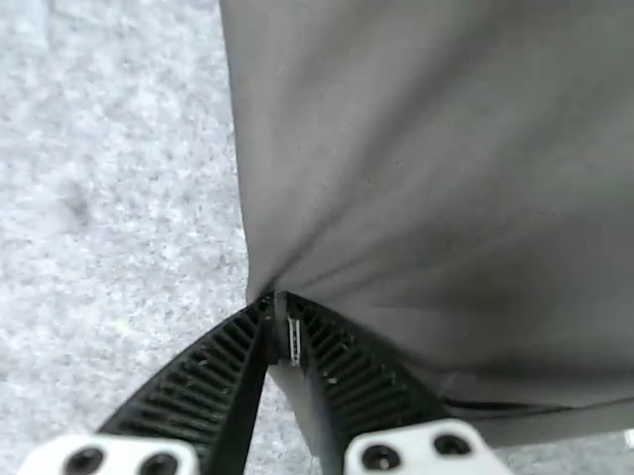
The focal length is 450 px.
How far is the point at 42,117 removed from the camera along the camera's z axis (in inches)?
4.42

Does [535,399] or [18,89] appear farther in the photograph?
[535,399]

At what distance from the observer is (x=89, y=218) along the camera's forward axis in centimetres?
12.0

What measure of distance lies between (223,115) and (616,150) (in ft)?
0.330

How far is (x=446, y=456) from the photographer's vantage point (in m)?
0.074

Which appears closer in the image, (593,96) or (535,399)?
(593,96)

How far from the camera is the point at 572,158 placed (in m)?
0.118

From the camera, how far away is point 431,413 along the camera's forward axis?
84 millimetres

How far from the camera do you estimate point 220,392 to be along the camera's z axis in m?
0.091

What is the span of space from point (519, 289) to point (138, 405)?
0.105 meters

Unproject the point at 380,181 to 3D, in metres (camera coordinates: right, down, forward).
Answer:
(0.020, -0.013, 0.118)

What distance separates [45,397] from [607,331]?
0.555 feet

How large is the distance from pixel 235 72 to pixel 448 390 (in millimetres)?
113

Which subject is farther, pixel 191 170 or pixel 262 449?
pixel 262 449

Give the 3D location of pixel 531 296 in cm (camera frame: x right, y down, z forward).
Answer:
(6.6, 1.9, 13.1)

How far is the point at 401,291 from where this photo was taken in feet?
0.425

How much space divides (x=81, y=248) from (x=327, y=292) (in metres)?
0.068

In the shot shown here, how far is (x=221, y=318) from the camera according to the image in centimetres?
13.0

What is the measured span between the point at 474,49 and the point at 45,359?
5.68 inches

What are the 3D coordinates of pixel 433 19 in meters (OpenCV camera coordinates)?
(0.030, -0.049, 0.104)

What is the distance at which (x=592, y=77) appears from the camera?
0.111 metres
